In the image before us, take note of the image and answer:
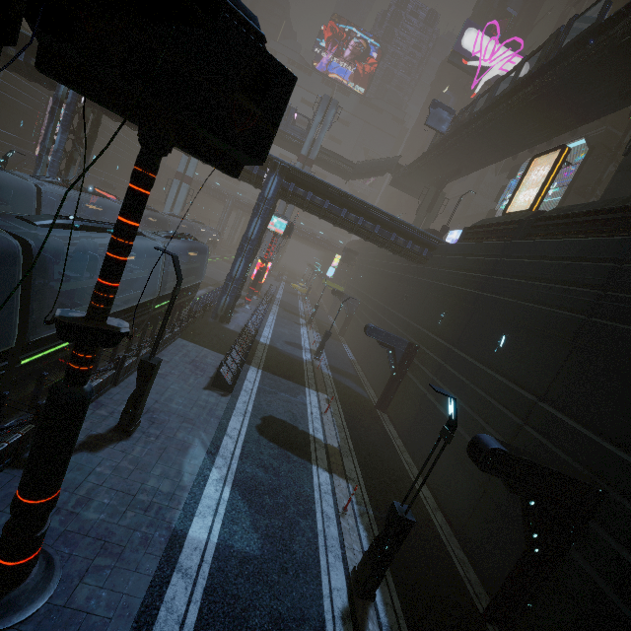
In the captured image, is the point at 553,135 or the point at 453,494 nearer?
the point at 453,494

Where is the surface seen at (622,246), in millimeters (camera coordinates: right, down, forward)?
(9856, -2199, 10125)

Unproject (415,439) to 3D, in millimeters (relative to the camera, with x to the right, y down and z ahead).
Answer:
(5298, 6551, 16703)

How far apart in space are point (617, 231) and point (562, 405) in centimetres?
667

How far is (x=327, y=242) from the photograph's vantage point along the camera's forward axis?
71375 mm

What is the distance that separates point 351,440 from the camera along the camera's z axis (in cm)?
1527

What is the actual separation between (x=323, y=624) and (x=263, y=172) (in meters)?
22.3

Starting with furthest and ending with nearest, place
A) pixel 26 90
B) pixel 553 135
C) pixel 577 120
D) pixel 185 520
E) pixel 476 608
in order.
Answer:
pixel 26 90, pixel 553 135, pixel 577 120, pixel 476 608, pixel 185 520

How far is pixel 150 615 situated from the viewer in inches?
229

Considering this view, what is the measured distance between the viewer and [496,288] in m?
15.1

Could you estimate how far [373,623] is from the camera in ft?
24.3

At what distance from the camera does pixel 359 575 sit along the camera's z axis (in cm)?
808

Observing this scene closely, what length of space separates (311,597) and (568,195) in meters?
35.1

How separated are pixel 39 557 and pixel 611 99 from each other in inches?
1251

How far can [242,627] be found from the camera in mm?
6258

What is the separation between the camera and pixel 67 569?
594cm

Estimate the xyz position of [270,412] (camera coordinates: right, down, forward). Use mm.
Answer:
(-2055, 4449, 14453)

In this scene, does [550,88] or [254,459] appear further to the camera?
[550,88]

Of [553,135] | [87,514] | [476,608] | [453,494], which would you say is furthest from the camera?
[553,135]

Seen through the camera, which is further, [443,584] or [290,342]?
[290,342]

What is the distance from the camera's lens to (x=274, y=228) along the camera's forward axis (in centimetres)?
2989

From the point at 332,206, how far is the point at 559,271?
14.3 meters

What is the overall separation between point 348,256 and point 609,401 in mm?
40318
